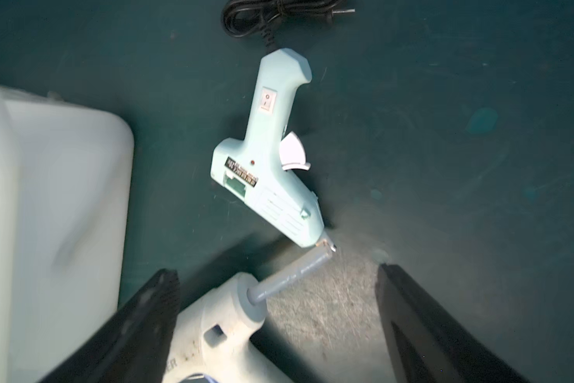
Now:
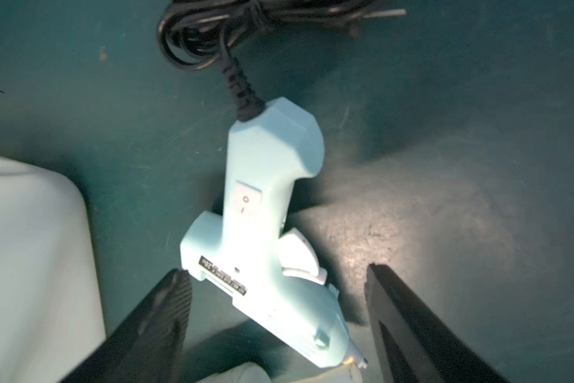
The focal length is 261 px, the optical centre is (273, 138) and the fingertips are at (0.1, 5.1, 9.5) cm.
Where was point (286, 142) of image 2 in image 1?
[295, 59]
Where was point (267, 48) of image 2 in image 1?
[281, 31]
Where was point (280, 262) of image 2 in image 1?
[280, 160]
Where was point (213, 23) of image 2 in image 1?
[253, 12]
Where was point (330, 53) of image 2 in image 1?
[316, 34]
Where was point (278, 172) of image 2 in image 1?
[288, 79]
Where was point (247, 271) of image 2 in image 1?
[259, 162]
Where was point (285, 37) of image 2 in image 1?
[291, 25]
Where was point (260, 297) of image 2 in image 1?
[265, 185]
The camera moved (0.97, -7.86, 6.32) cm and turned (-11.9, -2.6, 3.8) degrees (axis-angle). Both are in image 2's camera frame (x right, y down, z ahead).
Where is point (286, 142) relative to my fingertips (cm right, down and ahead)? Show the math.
In image 1: (295, 59)
Lens distortion: small
Without the rotation = (295, 59) rotated by (11.9, 2.6, -3.8) degrees = (302, -8)
Shift in y = -8 - 142 = -150 px
Pixels from centre = -8 - 138 = -146 px
Depth = (focal length × move down - pixels from centre × move ahead) / shift = (261 × (-7.86) - (-146) × 6.32) / (-150) = (-2051.46 - (-922.72)) / (-150) = -1128.74 / (-150) = 7.5 cm
Right of the camera = (x - centre x) × depth / focal length = (286 - 273) × 7.5 / 261 = 0.4 cm
Down from the camera = (y - centre y) × depth / focal length = (142 - 138) × 7.5 / 261 = 0.1 cm
Offset = (right, down, depth) - fingertips = (0.4, 0.1, 7.5) - (0.1, 5.1, 9.5) = (0.3, -5.0, -2.0) cm
Between the fingers? no
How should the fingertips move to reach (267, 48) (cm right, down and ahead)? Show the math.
In image 1: (281, 31)
Lens distortion: small, but non-square pixels can throw off triangulation
Depth by eye ≈ 11.7 cm
Right of the camera ≈ -0.3 cm
Down from the camera ≈ -3.8 cm
Offset = (right, down, depth) - fingertips = (-0.3, -3.8, 11.7) - (0.1, 5.1, 9.5) = (-0.4, -8.9, 2.2) cm
Between the fingers? no
